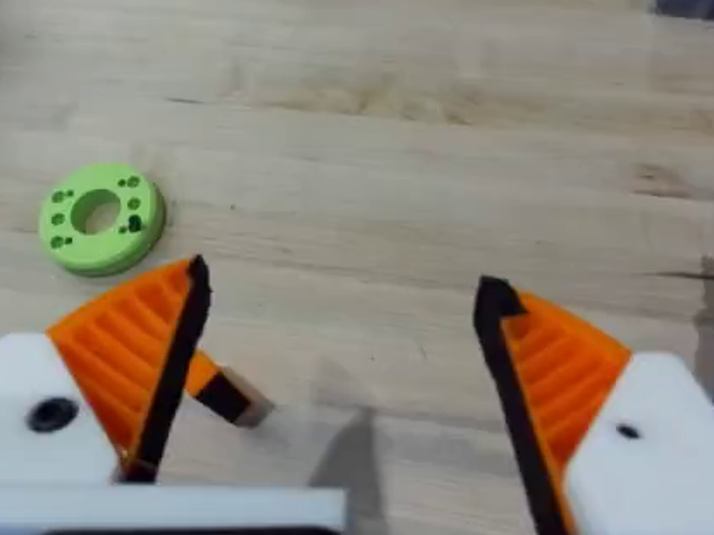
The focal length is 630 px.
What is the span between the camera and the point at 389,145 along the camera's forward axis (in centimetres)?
47.8

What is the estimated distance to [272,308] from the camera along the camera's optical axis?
432 mm

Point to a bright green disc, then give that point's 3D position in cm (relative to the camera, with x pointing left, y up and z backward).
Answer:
(100,221), at (19.4, 3.5, -46.9)

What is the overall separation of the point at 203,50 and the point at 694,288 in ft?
1.374

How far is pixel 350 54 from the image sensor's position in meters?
0.517

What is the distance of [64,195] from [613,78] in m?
0.427

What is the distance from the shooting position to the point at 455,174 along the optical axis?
0.464 meters

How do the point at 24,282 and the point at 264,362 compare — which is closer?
the point at 264,362

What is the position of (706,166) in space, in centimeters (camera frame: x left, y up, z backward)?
(-24.6, 7.2, -45.1)

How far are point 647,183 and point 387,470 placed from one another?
0.268 meters

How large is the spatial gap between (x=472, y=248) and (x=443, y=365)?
86 millimetres

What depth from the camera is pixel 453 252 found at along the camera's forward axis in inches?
17.29

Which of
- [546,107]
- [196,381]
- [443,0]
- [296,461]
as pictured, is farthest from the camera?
[443,0]

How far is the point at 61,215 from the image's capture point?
0.456 meters

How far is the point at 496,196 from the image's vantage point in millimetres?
454

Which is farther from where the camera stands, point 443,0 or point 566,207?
point 443,0

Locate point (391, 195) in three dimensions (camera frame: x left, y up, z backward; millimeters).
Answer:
(-25, 53, -460)

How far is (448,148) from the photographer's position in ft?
1.553
